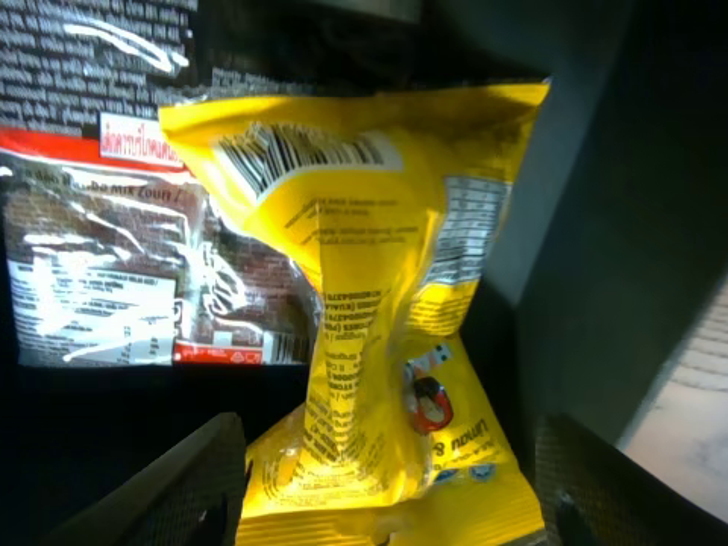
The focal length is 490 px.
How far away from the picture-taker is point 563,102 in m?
0.160

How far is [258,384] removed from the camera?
0.611 feet

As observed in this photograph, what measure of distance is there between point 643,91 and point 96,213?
0.546 feet

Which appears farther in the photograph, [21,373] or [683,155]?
[21,373]

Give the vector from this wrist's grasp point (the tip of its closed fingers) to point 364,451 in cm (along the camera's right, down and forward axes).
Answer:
(-0.4, 1.3, 3.7)

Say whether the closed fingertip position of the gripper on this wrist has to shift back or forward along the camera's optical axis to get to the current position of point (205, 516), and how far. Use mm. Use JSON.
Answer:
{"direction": "back", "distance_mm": 19}

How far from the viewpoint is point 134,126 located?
0.469 feet

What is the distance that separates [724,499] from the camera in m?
0.279

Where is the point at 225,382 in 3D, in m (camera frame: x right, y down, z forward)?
(-0.051, 0.041, 0.185)

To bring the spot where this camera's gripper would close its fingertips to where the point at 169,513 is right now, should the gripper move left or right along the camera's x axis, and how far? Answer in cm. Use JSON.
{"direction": "left", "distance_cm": 2.9}

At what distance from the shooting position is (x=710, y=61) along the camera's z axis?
113 mm

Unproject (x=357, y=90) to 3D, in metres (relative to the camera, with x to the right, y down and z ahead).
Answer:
(-0.002, -0.054, 0.145)

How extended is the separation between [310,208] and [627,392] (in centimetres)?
9.6

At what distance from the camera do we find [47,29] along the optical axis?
0.432 feet

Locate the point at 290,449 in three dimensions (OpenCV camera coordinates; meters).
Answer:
(-0.020, 0.049, 0.136)

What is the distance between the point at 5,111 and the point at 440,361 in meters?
0.146

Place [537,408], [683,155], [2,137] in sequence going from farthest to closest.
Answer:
[537,408] > [2,137] > [683,155]

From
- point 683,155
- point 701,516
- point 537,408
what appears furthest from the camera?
point 537,408

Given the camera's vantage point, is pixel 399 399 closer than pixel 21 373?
Yes

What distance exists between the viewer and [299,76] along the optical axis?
14.3cm

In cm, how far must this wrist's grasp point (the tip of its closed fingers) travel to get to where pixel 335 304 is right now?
3.7

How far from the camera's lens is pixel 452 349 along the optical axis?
16.3cm

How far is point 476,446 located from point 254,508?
0.071 meters

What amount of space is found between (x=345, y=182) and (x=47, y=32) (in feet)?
0.298

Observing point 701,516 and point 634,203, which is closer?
point 701,516

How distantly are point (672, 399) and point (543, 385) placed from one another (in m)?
0.112

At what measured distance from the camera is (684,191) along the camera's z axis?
11.6cm
